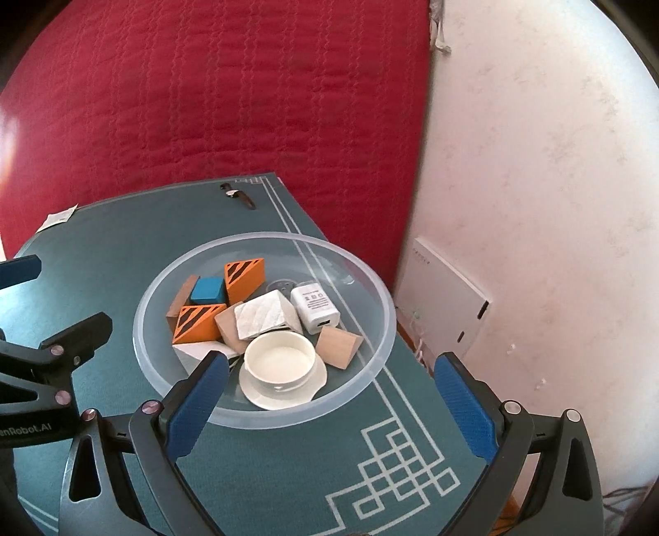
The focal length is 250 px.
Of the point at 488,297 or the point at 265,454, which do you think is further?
the point at 488,297

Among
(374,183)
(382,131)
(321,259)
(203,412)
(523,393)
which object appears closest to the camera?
(203,412)

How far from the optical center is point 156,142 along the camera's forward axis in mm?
500

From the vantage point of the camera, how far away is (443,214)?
2.522ft

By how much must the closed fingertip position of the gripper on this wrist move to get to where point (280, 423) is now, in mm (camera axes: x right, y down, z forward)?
(-28, 43, -8)

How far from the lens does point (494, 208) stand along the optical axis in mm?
574

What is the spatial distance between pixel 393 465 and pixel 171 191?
67.8 centimetres

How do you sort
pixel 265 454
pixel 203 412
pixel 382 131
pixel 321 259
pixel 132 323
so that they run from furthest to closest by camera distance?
pixel 382 131 > pixel 321 259 > pixel 132 323 > pixel 265 454 > pixel 203 412

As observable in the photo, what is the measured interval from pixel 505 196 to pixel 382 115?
0.442m

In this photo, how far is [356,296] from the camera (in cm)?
25.7

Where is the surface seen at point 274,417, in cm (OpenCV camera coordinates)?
(-3.0, 7.6, 12.2)

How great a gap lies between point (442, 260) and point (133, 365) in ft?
2.782

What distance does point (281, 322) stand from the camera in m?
0.182

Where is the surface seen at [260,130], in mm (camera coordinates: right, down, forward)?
(-190, -408, 592)

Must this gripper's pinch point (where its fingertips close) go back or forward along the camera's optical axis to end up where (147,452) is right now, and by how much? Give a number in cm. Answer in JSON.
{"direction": "back", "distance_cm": 8.8}

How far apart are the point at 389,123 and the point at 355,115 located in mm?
122

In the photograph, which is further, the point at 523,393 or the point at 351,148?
the point at 351,148

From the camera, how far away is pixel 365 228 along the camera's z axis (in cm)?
88.0

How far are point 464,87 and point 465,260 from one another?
1.861 ft

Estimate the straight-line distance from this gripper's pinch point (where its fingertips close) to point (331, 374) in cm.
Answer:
7.0

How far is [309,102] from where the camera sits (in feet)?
1.922

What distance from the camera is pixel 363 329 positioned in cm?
23.0

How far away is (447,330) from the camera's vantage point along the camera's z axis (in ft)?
2.604

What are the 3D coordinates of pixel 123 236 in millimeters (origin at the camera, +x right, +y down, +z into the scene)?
(-366, -75, 336)

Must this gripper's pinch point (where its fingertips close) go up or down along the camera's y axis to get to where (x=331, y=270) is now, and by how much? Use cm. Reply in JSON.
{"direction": "up", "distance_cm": 4.6}

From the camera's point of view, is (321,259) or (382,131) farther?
(382,131)

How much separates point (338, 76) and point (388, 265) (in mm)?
732
